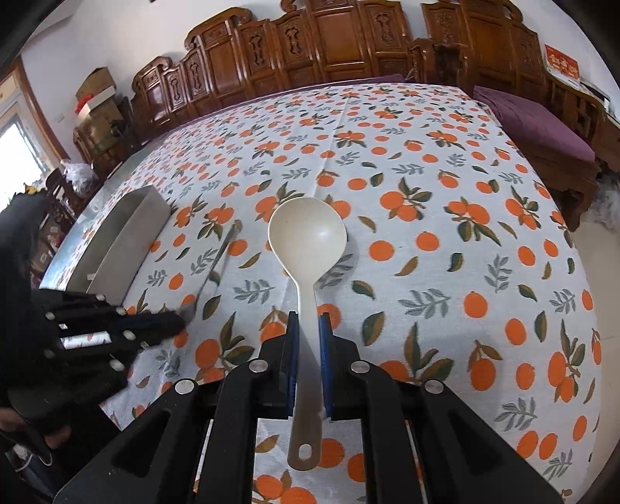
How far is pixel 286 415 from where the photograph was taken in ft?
0.217

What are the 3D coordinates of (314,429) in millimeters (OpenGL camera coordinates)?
(2, -70, -81)

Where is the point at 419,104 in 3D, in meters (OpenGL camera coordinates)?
(0.217, 0.309, -0.359)

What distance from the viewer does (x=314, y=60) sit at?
92.6cm

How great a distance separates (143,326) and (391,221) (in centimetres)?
21.9

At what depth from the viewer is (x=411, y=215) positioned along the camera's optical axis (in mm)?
205

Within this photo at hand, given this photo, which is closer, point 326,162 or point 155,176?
point 326,162

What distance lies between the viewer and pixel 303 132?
1.197 feet

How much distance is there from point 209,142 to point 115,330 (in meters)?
0.503

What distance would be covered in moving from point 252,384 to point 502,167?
343 millimetres

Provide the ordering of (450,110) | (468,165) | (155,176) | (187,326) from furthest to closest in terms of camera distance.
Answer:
(155,176) > (450,110) > (468,165) > (187,326)

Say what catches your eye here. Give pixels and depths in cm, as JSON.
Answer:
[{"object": "smooth cream plastic ladle", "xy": [307, 248], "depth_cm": 16.4}]

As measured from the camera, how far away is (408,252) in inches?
7.21

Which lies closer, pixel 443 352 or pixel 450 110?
pixel 443 352

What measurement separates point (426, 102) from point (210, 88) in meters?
1.424

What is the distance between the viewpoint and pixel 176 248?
267mm

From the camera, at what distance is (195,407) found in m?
0.061

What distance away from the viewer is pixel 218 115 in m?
0.663
